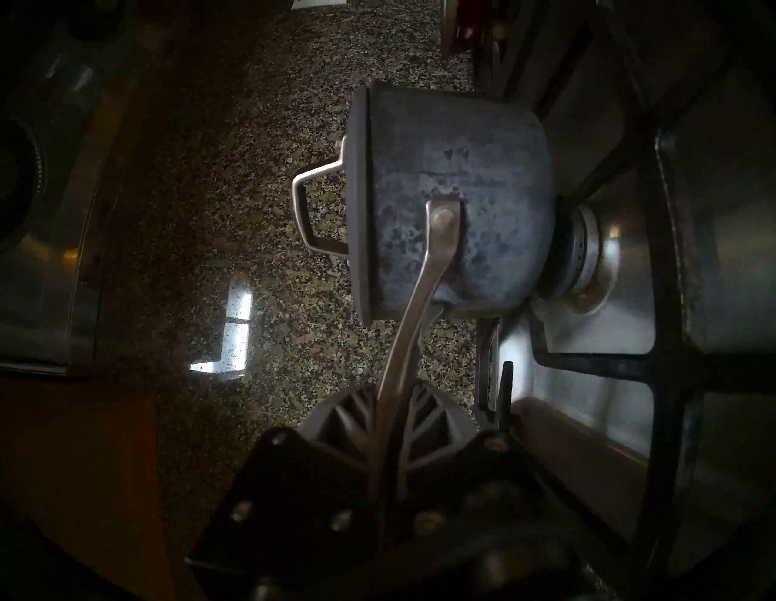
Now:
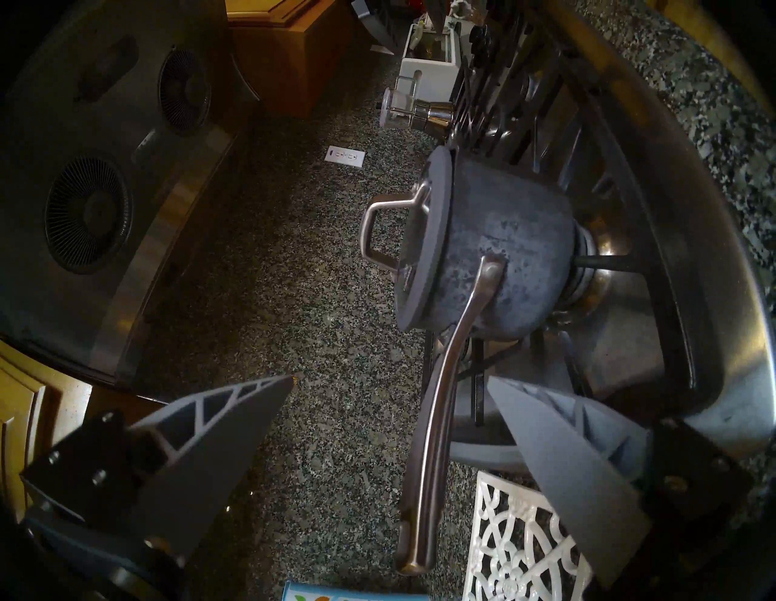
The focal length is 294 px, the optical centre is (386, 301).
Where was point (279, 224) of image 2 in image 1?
[232, 107]
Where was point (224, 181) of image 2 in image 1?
[160, 77]
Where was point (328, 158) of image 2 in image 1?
[296, 5]
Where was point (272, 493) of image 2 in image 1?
hidden
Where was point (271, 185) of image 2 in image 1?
[219, 62]
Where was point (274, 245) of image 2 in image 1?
[226, 138]
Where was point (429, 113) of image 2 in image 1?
out of view
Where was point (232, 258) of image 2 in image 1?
[174, 173]
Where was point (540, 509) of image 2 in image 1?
out of view
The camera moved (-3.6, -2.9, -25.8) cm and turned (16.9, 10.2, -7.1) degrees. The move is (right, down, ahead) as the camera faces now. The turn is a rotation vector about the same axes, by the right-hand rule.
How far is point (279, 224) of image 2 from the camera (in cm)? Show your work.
In image 1: (232, 107)
Lens distortion: too large to triangulate
Estimated depth ≈ 72.7 cm
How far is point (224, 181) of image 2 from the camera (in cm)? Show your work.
In image 1: (160, 77)
Lens distortion: too large to triangulate
Estimated depth ≈ 73.1 cm
